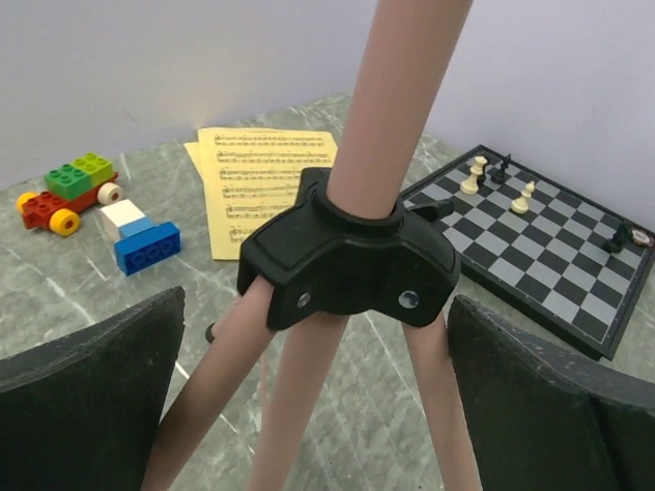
sensor-to-point <284, 398> distance (millimeters): 164
proximity winner point <226, 412> vs point <151, 94>: point <226, 412>
point <257, 248> depth (millimeters): 118
